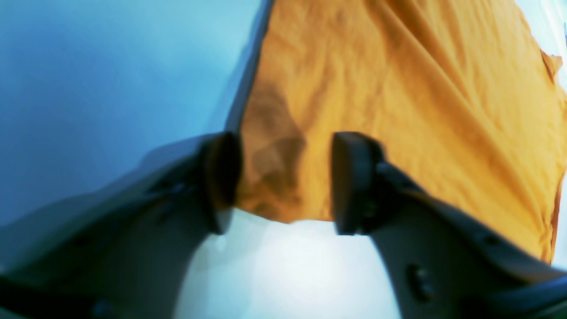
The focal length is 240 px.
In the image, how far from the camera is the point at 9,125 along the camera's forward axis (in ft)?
0.253
